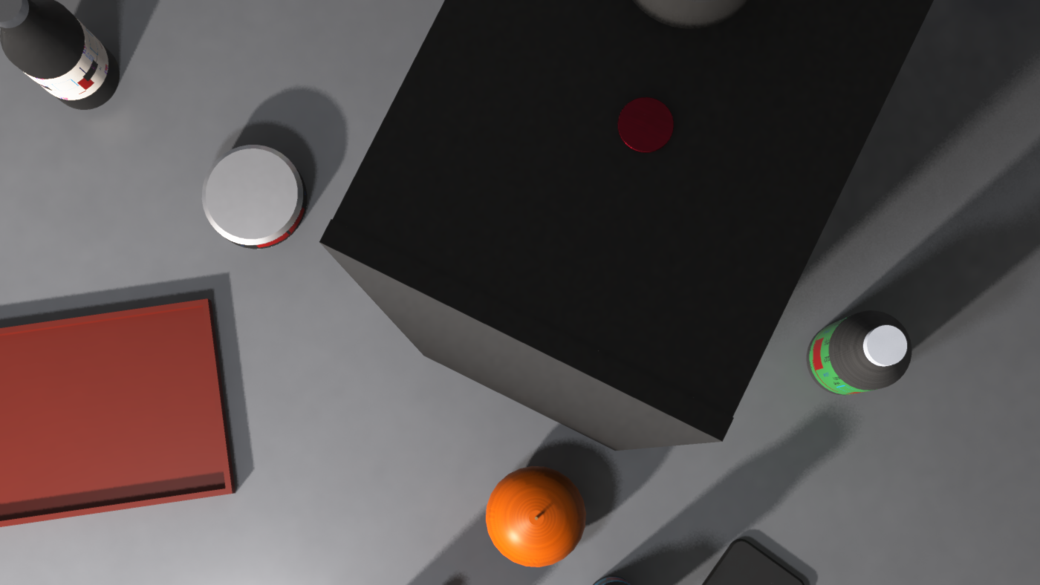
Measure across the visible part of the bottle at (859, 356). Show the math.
Physical size ≈ 5.9 cm
Endpoints: (846, 317), (871, 390)
Size in the image = √((871 − 846)² + (390 − 317)²) = 77 px
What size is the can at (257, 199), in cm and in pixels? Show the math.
Physical size ≈ 8.8 cm
Endpoints: (217, 159), (292, 234)
Size in the image = √((292 − 217)² + (234 − 159)²) = 106 px
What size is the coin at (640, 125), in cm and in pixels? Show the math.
Physical size ≈ 2.3 cm
Endpoints: (617, 125), (673, 125)
Size in the image = 673 − 617 = 56 px
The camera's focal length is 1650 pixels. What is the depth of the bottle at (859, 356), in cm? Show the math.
Distance from the camera = focal length × physical size / size in the image = 1650 × 5.9 / 77 = 126.4 cm
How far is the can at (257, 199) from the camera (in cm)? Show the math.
Distance from the camera = focal length × physical size / size in the image = 1650 × 8.8 / 106 = 137.0 cm
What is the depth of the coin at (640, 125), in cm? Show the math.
Distance from the camera = focal length × physical size / size in the image = 1650 × 2.3 / 56 = 67.8 cm
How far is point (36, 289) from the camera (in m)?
1.403
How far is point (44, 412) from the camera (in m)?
1.389
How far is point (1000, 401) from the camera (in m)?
1.393
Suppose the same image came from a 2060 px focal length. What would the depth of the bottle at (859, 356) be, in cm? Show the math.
Distance from the camera = focal length × physical size / size in the image = 2060 × 5.9 / 77 = 157.8 cm
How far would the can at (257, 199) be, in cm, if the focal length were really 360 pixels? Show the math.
Distance from the camera = focal length × physical size / size in the image = 360 × 8.8 / 106 = 29.9 cm
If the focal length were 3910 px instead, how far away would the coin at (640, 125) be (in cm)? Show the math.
Distance from the camera = focal length × physical size / size in the image = 3910 × 2.3 / 56 = 160.6 cm
